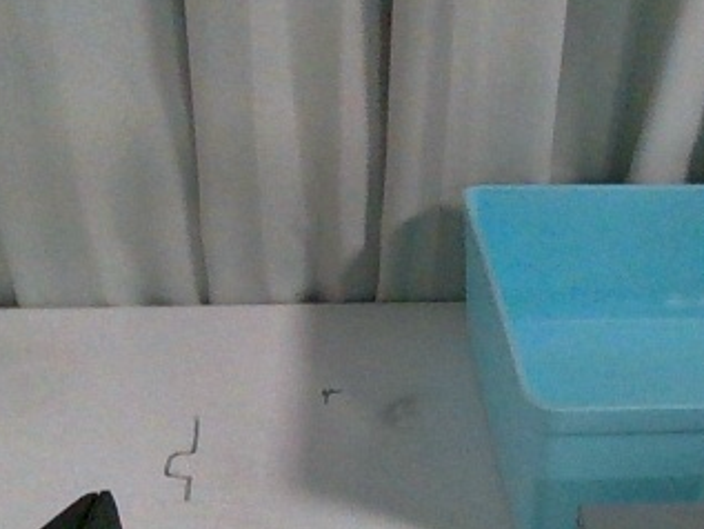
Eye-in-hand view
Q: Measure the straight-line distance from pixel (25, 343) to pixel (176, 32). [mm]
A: 233
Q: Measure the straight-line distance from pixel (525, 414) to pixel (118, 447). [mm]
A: 247
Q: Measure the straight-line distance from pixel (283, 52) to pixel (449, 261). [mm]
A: 187
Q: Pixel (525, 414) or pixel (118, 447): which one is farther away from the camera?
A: pixel (118, 447)
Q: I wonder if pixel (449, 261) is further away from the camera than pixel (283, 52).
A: yes
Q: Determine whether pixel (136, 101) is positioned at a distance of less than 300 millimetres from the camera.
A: no
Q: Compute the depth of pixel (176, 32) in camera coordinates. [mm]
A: 539
